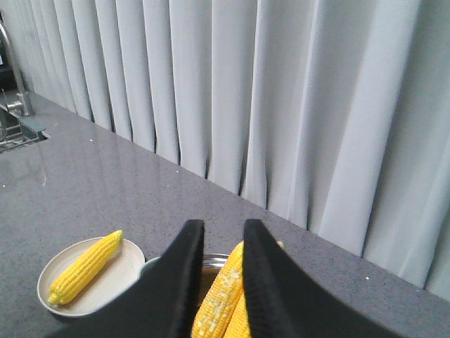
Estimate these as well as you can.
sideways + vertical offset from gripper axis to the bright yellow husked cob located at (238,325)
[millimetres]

Shift 23 mm to the right and 312 mm down.

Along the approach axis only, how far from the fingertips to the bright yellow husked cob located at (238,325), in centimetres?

I'd say 26 cm.

